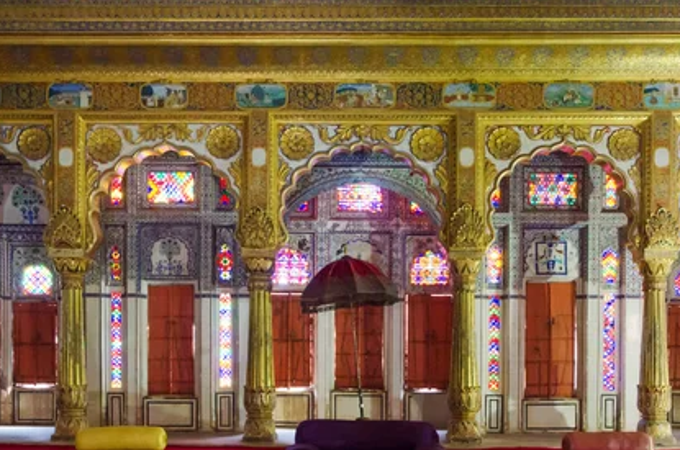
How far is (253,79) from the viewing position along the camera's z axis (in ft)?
40.6

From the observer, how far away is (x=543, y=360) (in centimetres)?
1423

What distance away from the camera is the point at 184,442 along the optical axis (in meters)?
12.4

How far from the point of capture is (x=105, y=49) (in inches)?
480

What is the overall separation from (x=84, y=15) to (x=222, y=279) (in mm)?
5197

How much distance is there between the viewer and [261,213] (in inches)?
480

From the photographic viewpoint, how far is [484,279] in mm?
14314

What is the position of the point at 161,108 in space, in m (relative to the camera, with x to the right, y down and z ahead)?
(-2.85, -1.85, 12.38)

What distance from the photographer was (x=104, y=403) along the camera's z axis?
14179mm

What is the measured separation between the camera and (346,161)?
14.3 metres

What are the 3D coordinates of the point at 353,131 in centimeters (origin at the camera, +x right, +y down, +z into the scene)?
(21, -149, 1232)

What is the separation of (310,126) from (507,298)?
5.00 m

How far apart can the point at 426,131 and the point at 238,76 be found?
10.3 feet

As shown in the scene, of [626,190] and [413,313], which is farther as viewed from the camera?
[413,313]

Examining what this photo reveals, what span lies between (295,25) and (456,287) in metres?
4.78

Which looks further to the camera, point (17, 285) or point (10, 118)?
point (17, 285)

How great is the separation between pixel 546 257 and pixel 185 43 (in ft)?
24.7

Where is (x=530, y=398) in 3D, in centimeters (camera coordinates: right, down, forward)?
(355, 324, 1411)

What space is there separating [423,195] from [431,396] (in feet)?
12.4

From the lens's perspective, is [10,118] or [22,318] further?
[22,318]

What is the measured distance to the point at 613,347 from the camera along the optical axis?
555 inches
